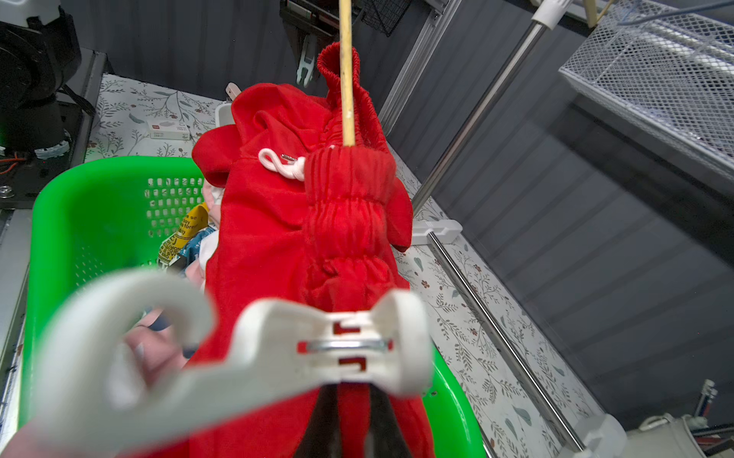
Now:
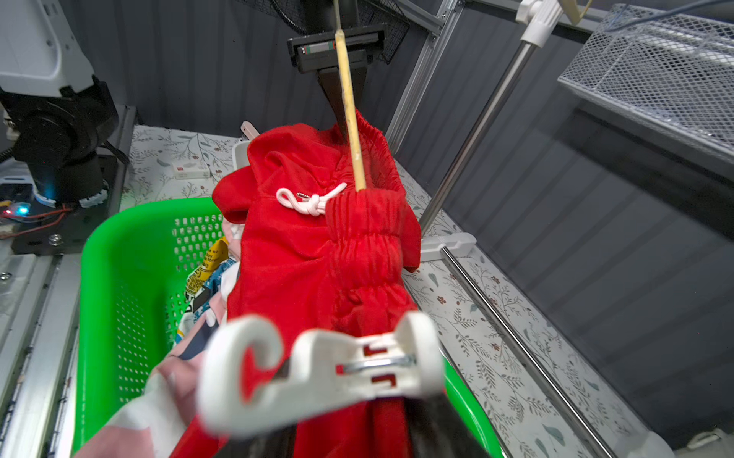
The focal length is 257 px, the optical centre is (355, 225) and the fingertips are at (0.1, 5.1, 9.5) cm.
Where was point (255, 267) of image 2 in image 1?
[235, 235]
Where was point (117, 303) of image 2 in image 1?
[76, 266]
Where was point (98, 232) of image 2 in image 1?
[54, 183]
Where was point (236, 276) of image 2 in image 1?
[216, 245]
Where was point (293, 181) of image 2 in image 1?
[278, 142]
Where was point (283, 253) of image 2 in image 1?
[267, 221]
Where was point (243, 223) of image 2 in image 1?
[223, 186]
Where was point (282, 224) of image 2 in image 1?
[265, 189]
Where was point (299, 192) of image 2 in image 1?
[284, 154]
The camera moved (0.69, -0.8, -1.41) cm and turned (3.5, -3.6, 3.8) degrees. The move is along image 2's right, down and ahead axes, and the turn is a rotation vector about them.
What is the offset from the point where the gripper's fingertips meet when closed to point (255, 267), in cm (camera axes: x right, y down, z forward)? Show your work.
Match in image 1: (235, 235)
Lens distortion: small, but non-square pixels can throw off triangulation
Estimated depth ≈ 16.4 cm
Right of the camera ≈ -6.4 cm
Down from the camera ≈ 2.5 cm
From the fingertips = (right, down, depth) − fingertips = (-6.4, 2.5, 16.4) − (0.1, 5.1, 9.5) = (-6.5, -2.6, 6.9) cm
Would closing now pinch that exact spot? no
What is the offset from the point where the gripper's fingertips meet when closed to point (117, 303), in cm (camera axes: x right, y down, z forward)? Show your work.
Match in image 1: (76, 266)
Lens distortion: small
With the camera's turn undone = (76, 266) rotated by (-3.5, 3.6, -3.8) degrees = (109, 296)
Shift in x = 109 − 117 = -8 px, too small to triangulate
Estimated depth ≈ 20.8 cm
Right of the camera ≈ -19.3 cm
Down from the camera ≈ 6.0 cm
From the fingertips = (right, down, depth) − fingertips = (-19.3, 6.0, 20.8) − (0.1, 5.1, 9.5) = (-19.4, 0.9, 11.3) cm
Would closing now pinch that exact spot? no
